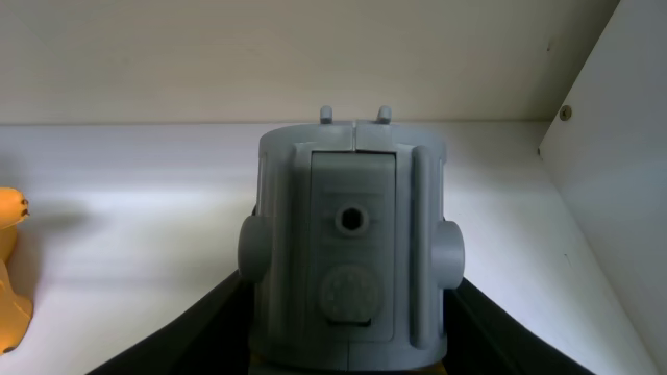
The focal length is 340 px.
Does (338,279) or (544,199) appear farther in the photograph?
(544,199)

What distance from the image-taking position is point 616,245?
14.1cm

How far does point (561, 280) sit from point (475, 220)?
0.137 ft

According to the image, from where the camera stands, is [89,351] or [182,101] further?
[182,101]

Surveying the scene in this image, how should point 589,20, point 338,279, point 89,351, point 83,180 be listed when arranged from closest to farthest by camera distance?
1. point 338,279
2. point 89,351
3. point 589,20
4. point 83,180

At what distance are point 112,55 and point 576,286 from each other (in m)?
0.260

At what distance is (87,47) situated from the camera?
188 millimetres

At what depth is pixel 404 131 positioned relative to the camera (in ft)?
0.256

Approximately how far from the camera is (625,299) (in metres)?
0.135

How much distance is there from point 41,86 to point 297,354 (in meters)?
0.241

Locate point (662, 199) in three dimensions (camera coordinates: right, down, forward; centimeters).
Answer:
(12.1, 0.4, 12.1)

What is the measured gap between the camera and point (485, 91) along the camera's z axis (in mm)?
200

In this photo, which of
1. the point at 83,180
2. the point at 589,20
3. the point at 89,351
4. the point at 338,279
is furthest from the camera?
the point at 83,180

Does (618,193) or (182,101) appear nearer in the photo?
(618,193)

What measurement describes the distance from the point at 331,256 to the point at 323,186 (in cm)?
1.5

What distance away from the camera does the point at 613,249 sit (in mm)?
143

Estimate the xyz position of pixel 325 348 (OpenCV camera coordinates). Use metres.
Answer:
(0.000, 0.033, 0.070)

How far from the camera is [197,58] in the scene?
0.190 metres

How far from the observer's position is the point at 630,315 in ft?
0.430

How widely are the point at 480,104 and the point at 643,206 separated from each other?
0.335ft

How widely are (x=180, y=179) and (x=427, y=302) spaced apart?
16.1 cm

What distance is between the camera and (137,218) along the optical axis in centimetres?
17.5

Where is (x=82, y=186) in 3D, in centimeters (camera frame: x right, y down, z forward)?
(-13.9, -0.1, 19.1)
